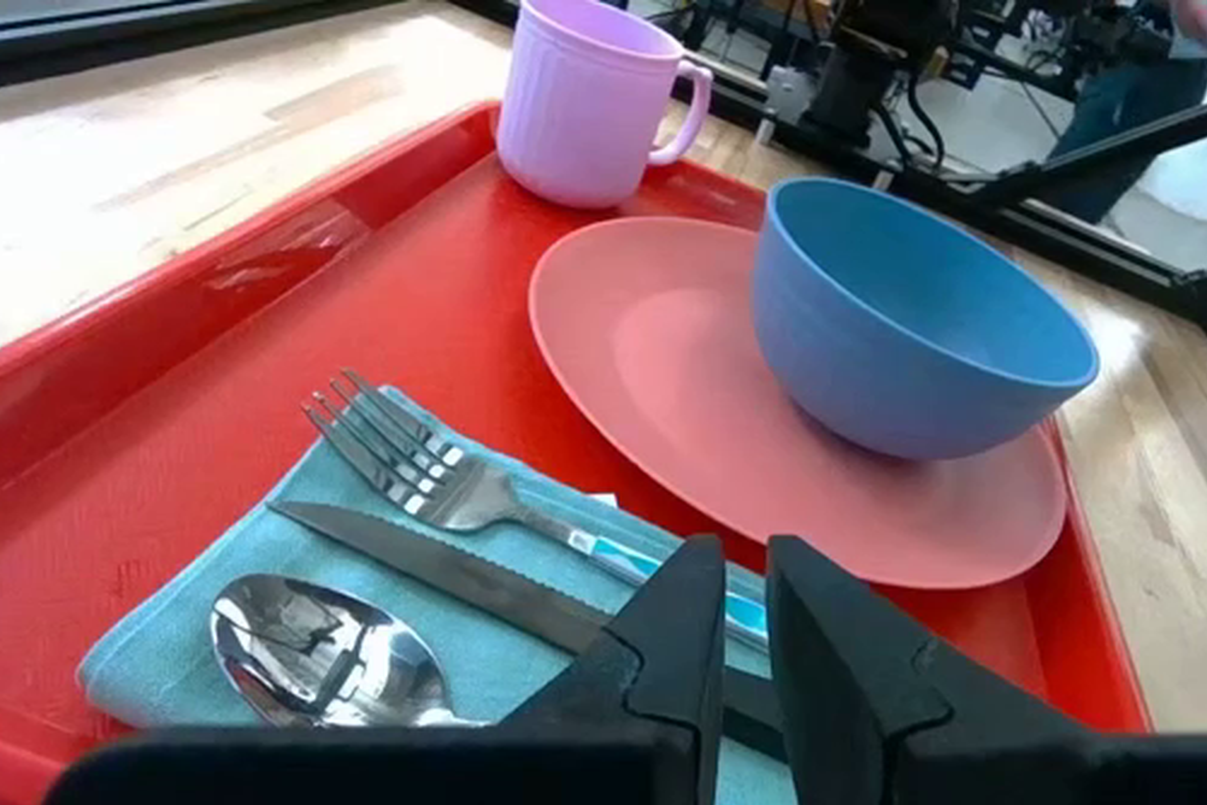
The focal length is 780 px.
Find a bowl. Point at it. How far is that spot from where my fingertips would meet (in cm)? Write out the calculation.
Where the fingertips would meet: pixel (755, 578), depth ≈ 11.0 cm
Bowl: pixel (926, 348), depth ≈ 24.9 cm
Forward = object depth − fingertip depth = 24.9 − 11.0 = 13.9 cm
Right of the fingertips ≈ 6.8 cm
Down from the fingertips ≈ -4.9 cm
Total distance = √(forward² + right² + down²) = √(13.9² + 6.8² + (-4.9)²) = 16.2 cm
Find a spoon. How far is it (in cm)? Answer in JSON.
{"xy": [326, 661], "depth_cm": 17.9}
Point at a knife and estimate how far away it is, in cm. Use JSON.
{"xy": [545, 613], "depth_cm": 20.6}
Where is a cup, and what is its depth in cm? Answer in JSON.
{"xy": [598, 63], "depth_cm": 36.8}
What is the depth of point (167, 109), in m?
0.38
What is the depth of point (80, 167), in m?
0.32
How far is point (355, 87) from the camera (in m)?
0.47
